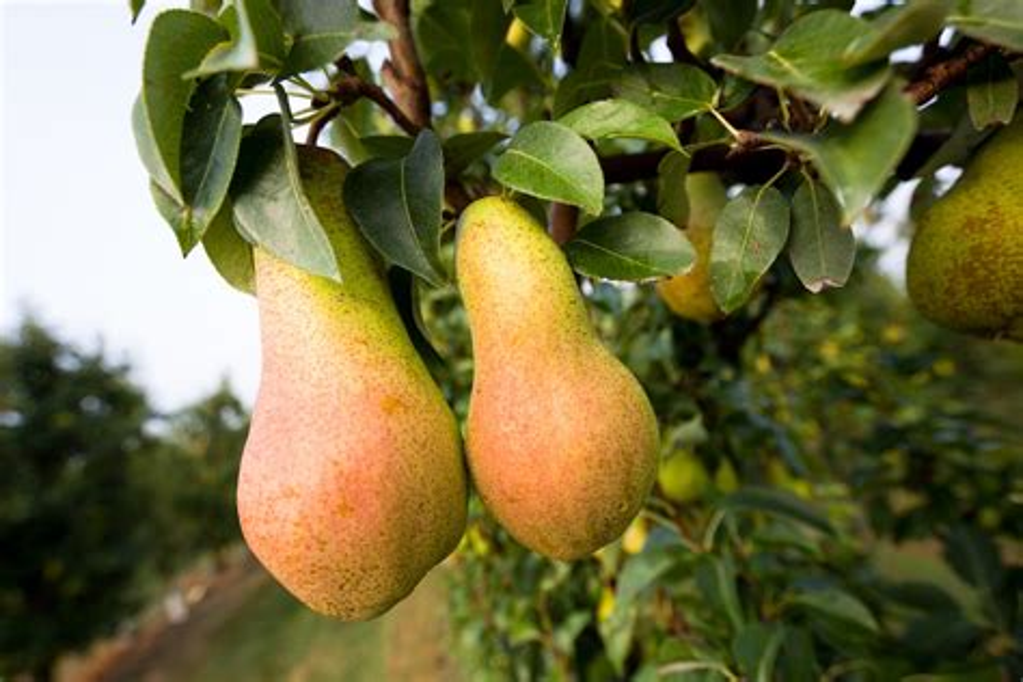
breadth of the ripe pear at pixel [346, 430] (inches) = 2.5
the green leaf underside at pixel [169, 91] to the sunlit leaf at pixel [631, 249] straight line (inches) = 5.9
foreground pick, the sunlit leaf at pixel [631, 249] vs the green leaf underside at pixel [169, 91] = green leaf underside
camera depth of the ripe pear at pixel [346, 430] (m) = 0.298
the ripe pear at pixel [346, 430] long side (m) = 0.141
